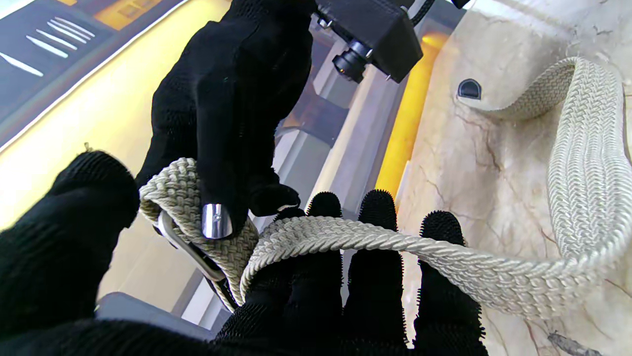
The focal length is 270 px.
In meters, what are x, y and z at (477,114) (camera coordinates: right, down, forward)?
(0.246, -0.106, 0.392)

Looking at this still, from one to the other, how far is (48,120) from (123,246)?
0.253 m

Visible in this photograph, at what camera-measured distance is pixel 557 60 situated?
274 mm

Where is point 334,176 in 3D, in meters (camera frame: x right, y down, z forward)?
(0.050, -0.022, 0.539)

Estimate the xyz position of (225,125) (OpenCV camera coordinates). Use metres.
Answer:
(-0.036, -0.026, 0.115)

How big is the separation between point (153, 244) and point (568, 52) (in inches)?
21.79

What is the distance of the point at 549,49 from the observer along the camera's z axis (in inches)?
11.51

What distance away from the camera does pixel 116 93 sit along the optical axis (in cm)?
48.6

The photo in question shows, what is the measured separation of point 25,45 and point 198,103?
62.6 cm

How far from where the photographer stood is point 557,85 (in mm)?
231

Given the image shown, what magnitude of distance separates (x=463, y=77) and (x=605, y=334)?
18.47 inches

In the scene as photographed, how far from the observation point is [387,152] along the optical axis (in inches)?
23.52

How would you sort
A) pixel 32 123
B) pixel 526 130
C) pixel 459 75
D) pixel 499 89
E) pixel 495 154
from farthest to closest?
pixel 459 75 > pixel 32 123 > pixel 499 89 > pixel 495 154 > pixel 526 130

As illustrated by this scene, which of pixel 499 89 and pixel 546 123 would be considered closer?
pixel 546 123

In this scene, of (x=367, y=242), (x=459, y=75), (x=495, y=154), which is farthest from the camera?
(x=459, y=75)

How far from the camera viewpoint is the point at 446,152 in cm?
44.6

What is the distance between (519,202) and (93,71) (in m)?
0.678

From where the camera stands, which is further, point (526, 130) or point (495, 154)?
point (495, 154)

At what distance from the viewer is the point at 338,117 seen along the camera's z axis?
599 mm

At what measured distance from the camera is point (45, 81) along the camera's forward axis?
1.504 ft

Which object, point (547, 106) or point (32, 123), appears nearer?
point (547, 106)

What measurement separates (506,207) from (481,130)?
148 mm

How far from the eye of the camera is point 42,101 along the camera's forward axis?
1.457 feet
